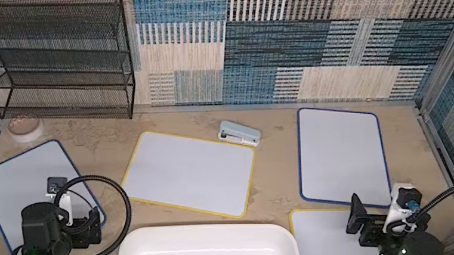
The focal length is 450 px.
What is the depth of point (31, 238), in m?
0.731
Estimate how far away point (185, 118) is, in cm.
120.8
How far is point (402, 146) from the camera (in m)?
1.143
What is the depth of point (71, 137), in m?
1.176
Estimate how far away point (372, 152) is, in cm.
113.8
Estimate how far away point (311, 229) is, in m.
0.989
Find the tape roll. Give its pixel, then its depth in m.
(21, 125), 1.199 m
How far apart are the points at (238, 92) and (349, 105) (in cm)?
32.1
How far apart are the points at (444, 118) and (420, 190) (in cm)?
53.5
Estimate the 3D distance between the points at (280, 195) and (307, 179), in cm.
7.8
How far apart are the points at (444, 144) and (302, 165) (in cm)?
41.4
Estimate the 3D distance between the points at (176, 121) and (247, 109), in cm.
20.7
